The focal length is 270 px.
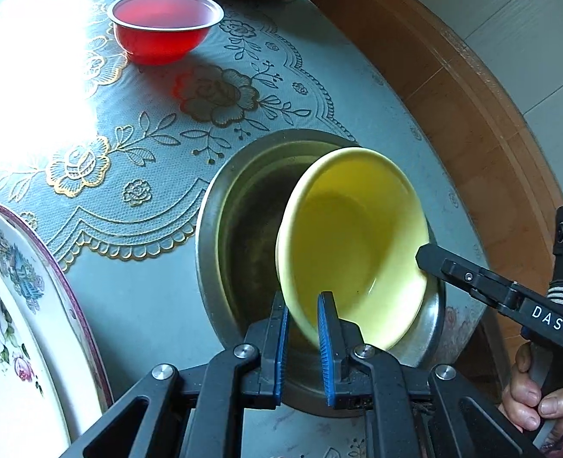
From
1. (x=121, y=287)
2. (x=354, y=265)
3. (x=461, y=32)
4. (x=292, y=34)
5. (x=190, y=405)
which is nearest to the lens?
(x=190, y=405)

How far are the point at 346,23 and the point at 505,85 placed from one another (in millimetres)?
848

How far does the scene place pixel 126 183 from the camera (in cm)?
16.2

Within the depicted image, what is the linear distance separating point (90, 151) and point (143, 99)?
0.224 ft

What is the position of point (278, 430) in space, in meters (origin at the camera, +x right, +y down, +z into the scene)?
(-0.005, 0.135, 0.141)

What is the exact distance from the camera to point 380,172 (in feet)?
0.52

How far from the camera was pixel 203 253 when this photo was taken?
0.12 metres

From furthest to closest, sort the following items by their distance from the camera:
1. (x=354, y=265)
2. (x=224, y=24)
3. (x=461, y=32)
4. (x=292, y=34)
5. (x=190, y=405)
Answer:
1. (x=461, y=32)
2. (x=292, y=34)
3. (x=224, y=24)
4. (x=354, y=265)
5. (x=190, y=405)

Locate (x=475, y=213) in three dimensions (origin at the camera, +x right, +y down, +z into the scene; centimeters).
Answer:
(76.6, -6.2, 84.9)

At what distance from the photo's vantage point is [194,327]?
0.491 ft

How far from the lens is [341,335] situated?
0.291ft

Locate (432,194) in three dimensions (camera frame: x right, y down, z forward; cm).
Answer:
(21.4, -5.0, 33.1)

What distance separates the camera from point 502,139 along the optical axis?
2.216ft

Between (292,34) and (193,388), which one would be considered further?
(292,34)

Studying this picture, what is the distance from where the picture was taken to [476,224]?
0.85 meters

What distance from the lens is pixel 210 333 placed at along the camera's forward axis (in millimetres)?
152

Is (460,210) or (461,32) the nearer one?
(460,210)

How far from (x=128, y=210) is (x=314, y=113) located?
0.717 ft

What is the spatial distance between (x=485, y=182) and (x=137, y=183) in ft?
3.54

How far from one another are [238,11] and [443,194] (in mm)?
439

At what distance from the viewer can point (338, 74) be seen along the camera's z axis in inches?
13.67

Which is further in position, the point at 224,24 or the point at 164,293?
the point at 224,24

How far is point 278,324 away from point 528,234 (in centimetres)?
107.3
